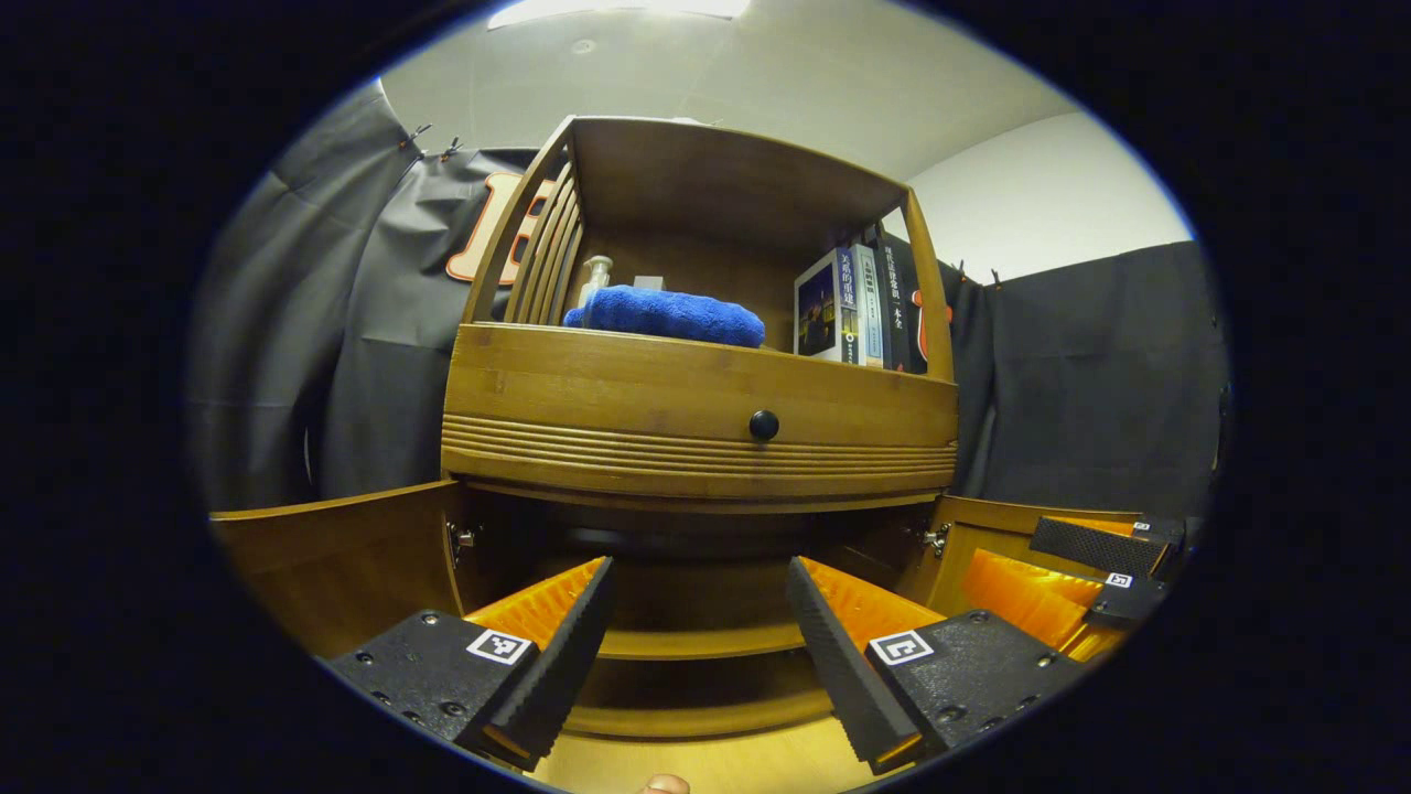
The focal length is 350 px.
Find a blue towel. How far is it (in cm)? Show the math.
Pixel: (678, 315)
Opposite edges: (586, 305), (762, 324)
Size in pixels = √((762 - 586)² + (324 - 305)²) = 177 px
Real size ≈ 12.2 cm
Depth = focal length · real size / size in pixels = 350 · 12.2 / 177 = 24.1 cm
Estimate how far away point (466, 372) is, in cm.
17.7
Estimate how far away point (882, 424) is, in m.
0.23
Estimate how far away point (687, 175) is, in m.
0.41
